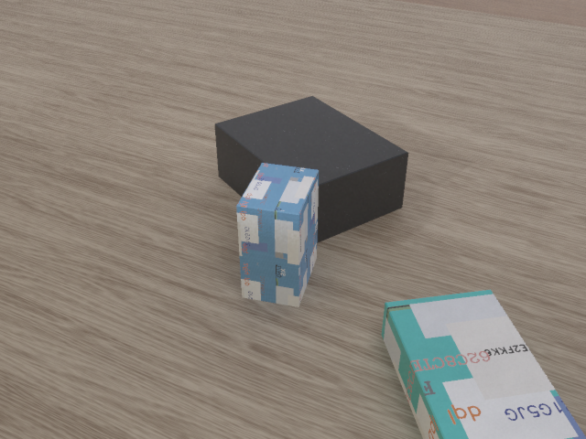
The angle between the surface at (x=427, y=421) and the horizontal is 90°.
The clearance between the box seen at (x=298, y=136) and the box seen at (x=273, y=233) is 0.008 meters.
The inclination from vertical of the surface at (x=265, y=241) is 0°.
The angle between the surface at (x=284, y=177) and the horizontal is 0°.
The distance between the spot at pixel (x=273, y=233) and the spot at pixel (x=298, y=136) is 0.162 meters.
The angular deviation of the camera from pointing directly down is 55°.
